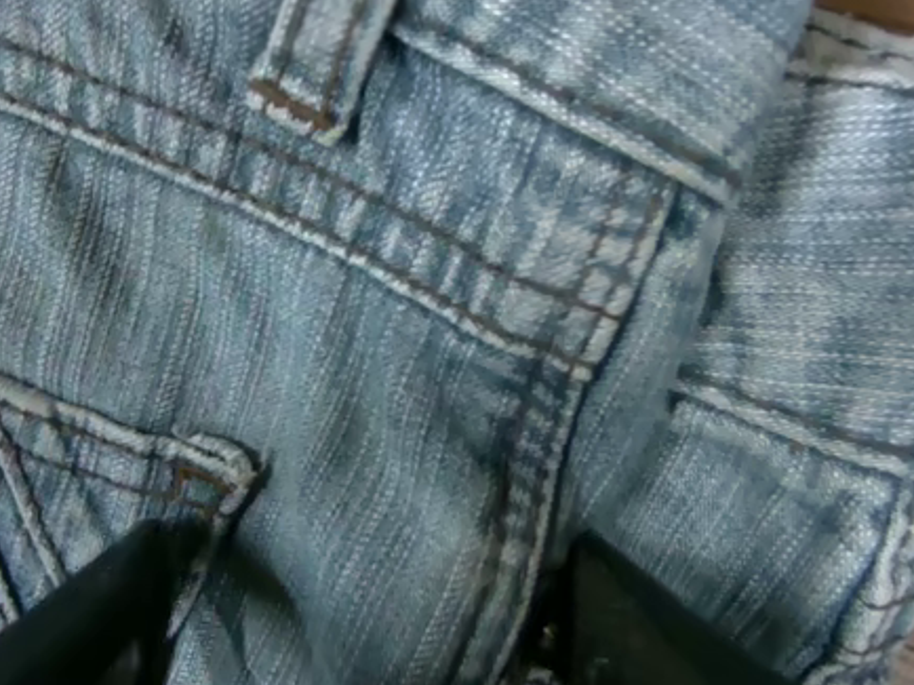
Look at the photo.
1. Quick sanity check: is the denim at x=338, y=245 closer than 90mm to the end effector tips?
Yes
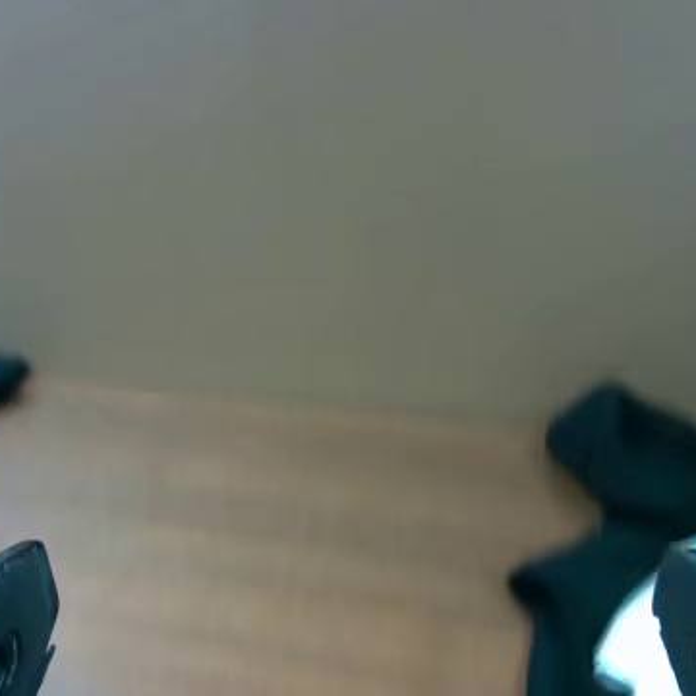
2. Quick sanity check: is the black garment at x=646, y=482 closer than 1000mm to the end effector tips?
Yes
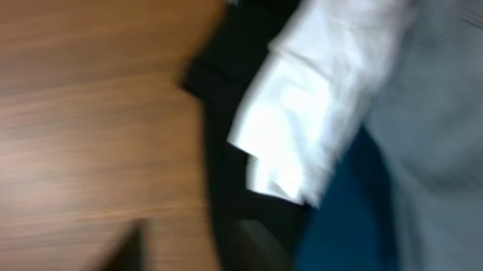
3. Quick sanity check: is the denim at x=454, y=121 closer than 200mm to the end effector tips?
No
